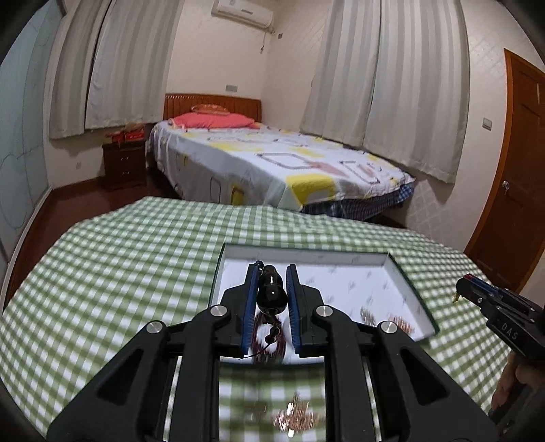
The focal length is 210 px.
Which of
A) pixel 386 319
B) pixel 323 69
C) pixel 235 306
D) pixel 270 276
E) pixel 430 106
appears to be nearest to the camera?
pixel 235 306

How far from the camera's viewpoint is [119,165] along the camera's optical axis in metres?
1.582

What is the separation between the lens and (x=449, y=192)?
1.252 metres

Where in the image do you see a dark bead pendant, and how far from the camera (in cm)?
[271,292], 10.5 cm

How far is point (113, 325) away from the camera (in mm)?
195

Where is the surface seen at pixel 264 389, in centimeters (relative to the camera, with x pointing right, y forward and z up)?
(-0.9, 17.5, -18.7)

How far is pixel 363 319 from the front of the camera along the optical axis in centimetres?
27.6

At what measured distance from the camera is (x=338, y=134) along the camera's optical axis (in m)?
1.865

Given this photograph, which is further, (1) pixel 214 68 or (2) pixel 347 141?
(1) pixel 214 68

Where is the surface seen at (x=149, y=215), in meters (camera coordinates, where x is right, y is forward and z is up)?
(-0.308, 0.459, 0.011)

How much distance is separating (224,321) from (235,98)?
115.02 inches

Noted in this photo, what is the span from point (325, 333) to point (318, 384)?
0.636ft

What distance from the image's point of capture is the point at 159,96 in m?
1.734

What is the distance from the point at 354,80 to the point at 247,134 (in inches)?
45.51

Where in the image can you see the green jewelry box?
(412, 289)

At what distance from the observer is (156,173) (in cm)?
213.9

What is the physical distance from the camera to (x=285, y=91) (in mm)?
2358

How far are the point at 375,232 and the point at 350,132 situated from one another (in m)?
1.499
